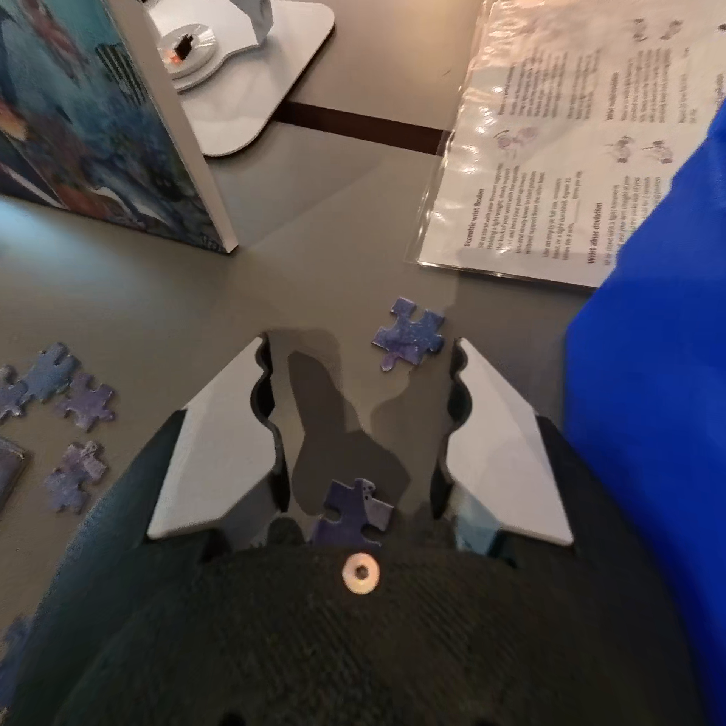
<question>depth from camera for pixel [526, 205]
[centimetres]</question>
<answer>16.7 centimetres.</answer>
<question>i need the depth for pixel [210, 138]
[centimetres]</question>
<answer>22.6 centimetres.</answer>
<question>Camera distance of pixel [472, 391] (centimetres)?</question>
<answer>9.6 centimetres.</answer>
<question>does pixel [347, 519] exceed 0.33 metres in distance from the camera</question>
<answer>No.</answer>
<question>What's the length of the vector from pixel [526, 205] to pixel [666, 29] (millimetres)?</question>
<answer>153 millimetres.</answer>
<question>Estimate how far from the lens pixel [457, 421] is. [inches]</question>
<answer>4.2 inches.</answer>
